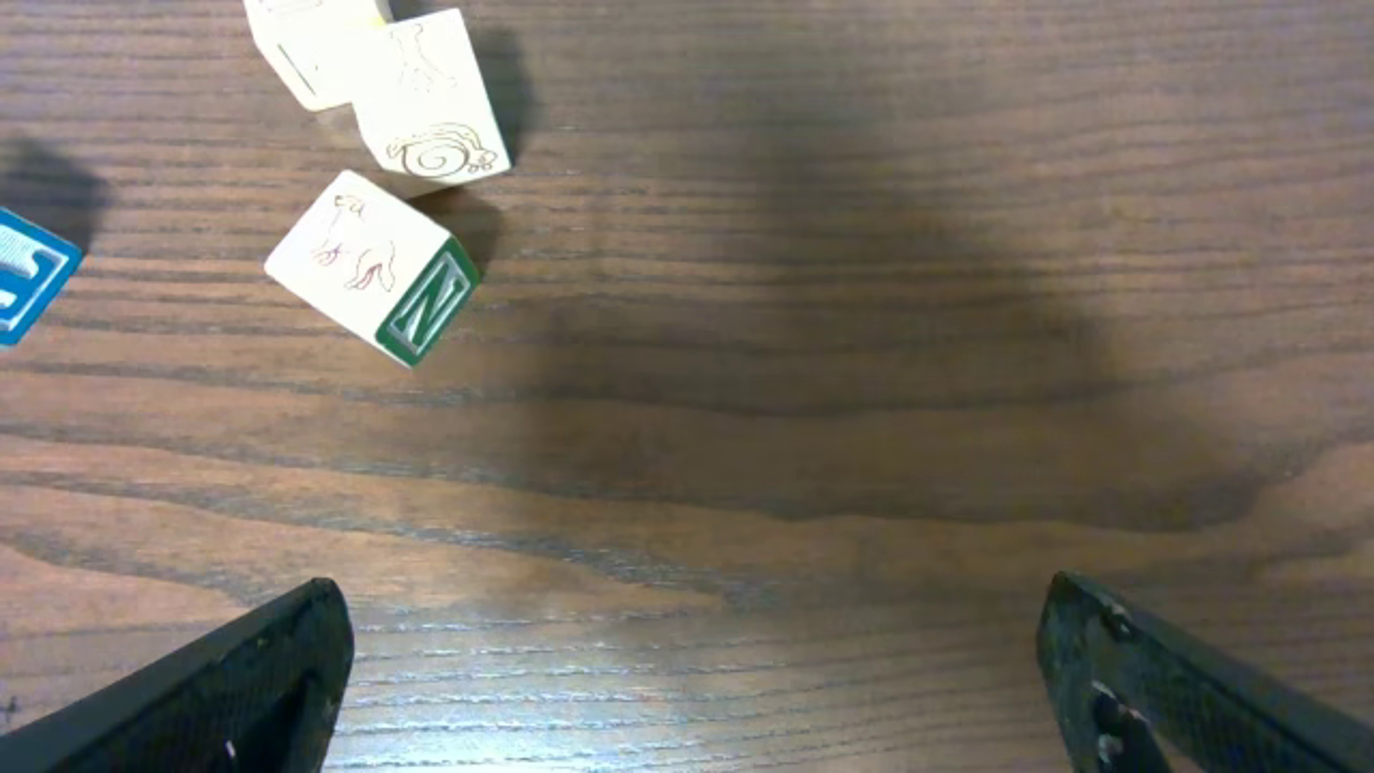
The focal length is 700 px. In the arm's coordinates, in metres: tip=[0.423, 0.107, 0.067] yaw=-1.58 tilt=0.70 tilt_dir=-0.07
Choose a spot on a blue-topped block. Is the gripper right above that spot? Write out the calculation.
Blue-topped block: at (39, 258)
Where the gripper would land: (665, 613)
Gap right in the picture ≈ -0.155 m
Gap up in the picture ≈ 0.082 m
Picture right, in the arm's axes = (cos(yaw), sin(yaw)) = (cos(-1.58), sin(-1.58)) = (-0.009, -1.000)
Picture up, in the arm's axes = (-sin(yaw), cos(yaw)) = (1.000, -0.009)
Move = gap right × picture right + gap up × picture up = -0.155 × (-0.009, -1.000) + 0.082 × (1.000, -0.009) = (0.083, 0.154) m
Goal = tip + move = (0.423, 0.107) + (0.083, 0.154) = (0.506, 0.261) m
Length of the move = √(0.083² + 0.154²) = 0.175 m
Lined up (within 0.02 m)? 0.175 ≥ 0.02, so no
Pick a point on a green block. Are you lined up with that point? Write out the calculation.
Green block: at (436, 297)
Where the gripper would land: (665, 613)
Gap right in the picture ≈ -0.057 m
Gap up in the picture ≈ 0.072 m
Picture right, in the arm's axes = (cos(yaw), sin(yaw)) = (cos(-1.58), sin(-1.58)) = (-0.009, -1.000)
Picture up, in the arm's axes = (-sin(yaw), cos(yaw)) = (1.000, -0.009)
Move = gap right × picture right + gap up × picture up = -0.057 × (-0.009, -1.000) + 0.072 × (1.000, -0.009) = (0.073, 0.056) m
Goal = tip + move = (0.423, 0.107) + (0.073, 0.056) = (0.496, 0.163) m
Length of the move = √(0.073² + 0.056²) = 0.092 m
Lined up (within 0.02 m)? 0.092 ≥ 0.02, so no
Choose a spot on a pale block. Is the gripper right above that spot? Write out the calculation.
Pale block: at (421, 106)
Where the gripper would land: (665, 613)
Gap right in the picture ≈ -0.060 m
Gap up in the picture ≈ 0.114 m
Picture right, in the arm's axes = (cos(yaw), sin(yaw)) = (cos(-1.58), sin(-1.58)) = (-0.009, -1.000)
Picture up, in the arm's axes = (-sin(yaw), cos(yaw)) = (1.000, -0.009)
Move = gap right × picture right + gap up × picture up = -0.060 × (-0.009, -1.000) + 0.114 × (1.000, -0.009) = (0.115, 0.059) m
Goal = tip + move = (0.423, 0.107) + (0.115, 0.059) = (0.538, 0.166) m
Length of the move = √(0.115² + 0.059²) = 0.129 m
Lined up (within 0.02 m)? 0.129 ≥ 0.02, so no
